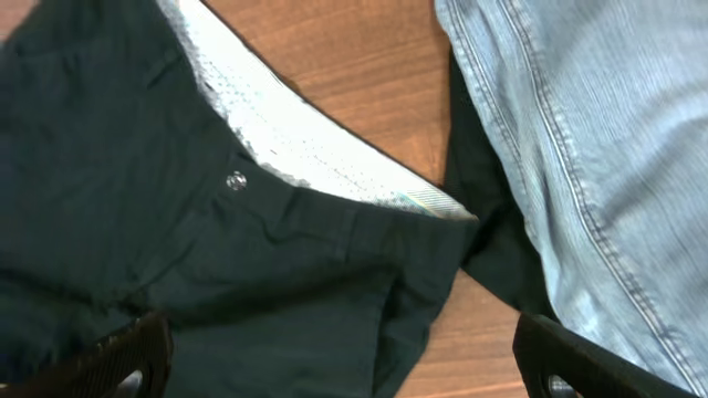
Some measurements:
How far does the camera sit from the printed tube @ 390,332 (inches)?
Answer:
I can't answer that: there isn't a printed tube in the photo.
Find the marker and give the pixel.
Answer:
I can't answer that: there isn't a marker in the photo.
Estimate the camera's range to the jeans @ 599,144. Use inches.
Answer:
It's about 9.1 inches away.
Quick one: the spot at pixel 169,182 or the spot at pixel 654,154, which is farther out from the camera?
Answer:
The spot at pixel 169,182 is further away.
